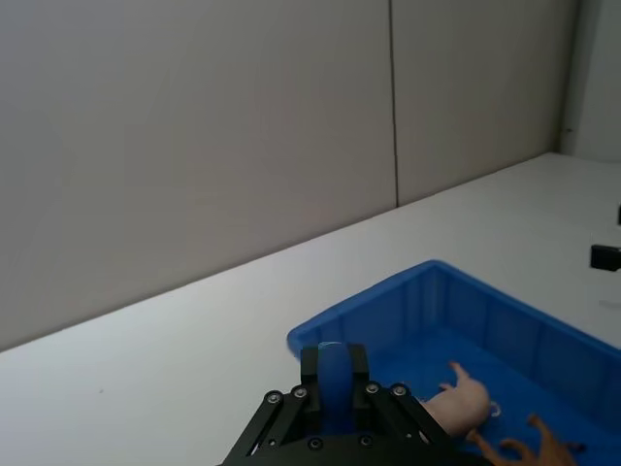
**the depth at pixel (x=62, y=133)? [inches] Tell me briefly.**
15.8in, roughly.

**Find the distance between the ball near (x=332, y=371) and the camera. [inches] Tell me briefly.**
The camera is 6.0in from the ball near (x=332, y=371).

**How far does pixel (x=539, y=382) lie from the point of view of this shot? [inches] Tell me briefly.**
Approximately 12.3in.

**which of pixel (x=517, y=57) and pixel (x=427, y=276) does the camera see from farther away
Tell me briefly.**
The farther one is pixel (x=517, y=57).

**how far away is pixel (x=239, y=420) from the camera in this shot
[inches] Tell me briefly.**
Around 12.7in.

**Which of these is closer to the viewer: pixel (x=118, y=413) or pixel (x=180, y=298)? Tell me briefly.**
I'd say pixel (x=118, y=413).

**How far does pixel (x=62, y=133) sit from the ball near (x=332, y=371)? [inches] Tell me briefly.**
It comes to 15.8in.

